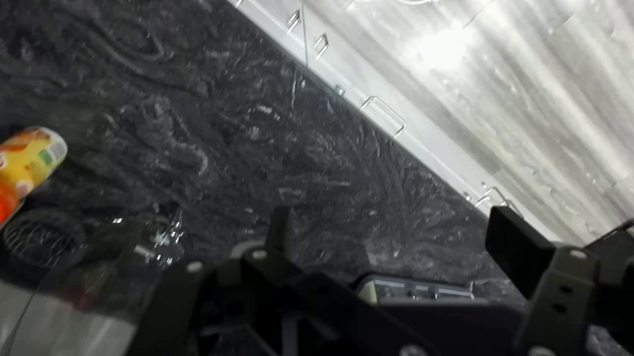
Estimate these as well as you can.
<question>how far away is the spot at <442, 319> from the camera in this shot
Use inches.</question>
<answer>3.6 inches</answer>
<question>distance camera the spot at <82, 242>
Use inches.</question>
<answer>28.2 inches</answer>
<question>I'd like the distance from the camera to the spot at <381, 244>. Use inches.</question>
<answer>31.8 inches</answer>
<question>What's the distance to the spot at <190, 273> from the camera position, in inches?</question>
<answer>4.1 inches</answer>
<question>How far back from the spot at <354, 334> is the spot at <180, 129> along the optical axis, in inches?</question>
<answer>21.3 inches</answer>
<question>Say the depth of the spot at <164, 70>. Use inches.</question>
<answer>22.3 inches</answer>
